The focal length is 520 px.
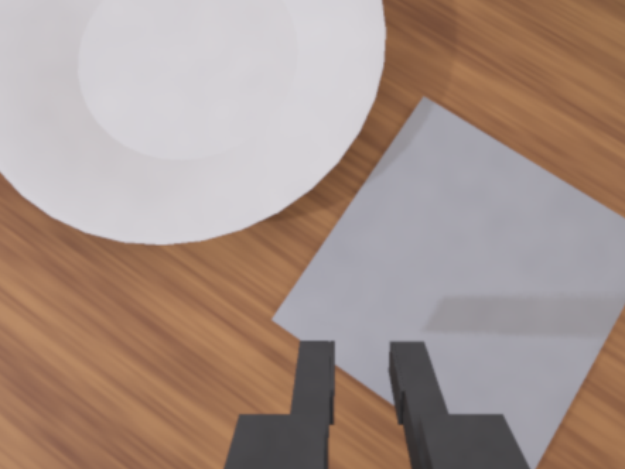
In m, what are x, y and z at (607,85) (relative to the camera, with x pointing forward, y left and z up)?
(0.203, -0.122, 0.062)

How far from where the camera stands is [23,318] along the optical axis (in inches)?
8.32

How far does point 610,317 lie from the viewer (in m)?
0.189

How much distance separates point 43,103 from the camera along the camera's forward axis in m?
0.212

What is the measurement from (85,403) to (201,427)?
0.044 metres

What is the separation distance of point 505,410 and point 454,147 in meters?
0.100

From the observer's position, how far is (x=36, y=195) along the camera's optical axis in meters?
0.197

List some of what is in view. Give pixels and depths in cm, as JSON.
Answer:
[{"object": "tile", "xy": [471, 276], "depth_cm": 19.6}, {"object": "plate", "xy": [174, 51], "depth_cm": 21.8}]

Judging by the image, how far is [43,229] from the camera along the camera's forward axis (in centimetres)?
21.6

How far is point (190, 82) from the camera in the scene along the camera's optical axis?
215 millimetres

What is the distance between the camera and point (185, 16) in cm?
22.0

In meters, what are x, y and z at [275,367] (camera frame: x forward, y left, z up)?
(0.200, 0.013, -0.049)

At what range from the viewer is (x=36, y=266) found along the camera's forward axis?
214 mm
